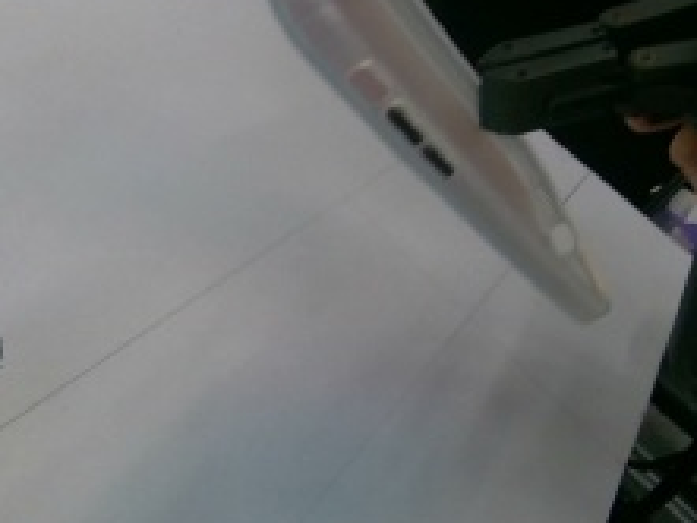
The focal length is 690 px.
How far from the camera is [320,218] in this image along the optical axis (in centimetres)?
35.5

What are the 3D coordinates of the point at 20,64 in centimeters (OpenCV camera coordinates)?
(-15.6, -9.4, 31.3)

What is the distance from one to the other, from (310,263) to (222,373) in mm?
85

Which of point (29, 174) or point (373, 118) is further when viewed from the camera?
point (29, 174)

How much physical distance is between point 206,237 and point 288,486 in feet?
0.39

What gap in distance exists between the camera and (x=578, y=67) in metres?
0.21

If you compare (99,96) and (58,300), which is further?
(99,96)

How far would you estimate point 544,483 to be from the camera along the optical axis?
321 millimetres

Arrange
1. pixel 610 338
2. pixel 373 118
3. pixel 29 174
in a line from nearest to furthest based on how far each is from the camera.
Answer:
pixel 373 118 < pixel 29 174 < pixel 610 338

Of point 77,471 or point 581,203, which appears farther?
point 581,203

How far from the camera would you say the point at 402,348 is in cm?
32.7

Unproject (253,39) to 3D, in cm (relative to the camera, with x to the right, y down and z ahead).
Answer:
(-6.0, -14.1, 43.3)

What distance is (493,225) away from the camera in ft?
0.54

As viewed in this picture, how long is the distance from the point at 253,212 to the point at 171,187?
4.2 cm

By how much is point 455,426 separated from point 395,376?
0.116 feet

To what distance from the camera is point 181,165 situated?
0.33 meters

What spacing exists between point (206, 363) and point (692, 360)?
0.659ft

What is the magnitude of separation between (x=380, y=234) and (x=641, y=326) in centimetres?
19.9

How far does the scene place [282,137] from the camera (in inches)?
15.09

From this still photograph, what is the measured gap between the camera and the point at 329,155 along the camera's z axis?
394 mm

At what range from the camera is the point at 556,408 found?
360 mm

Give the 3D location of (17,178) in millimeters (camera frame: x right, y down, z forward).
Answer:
(-136, -35, 271)

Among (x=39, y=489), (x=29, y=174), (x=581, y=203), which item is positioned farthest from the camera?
(x=581, y=203)
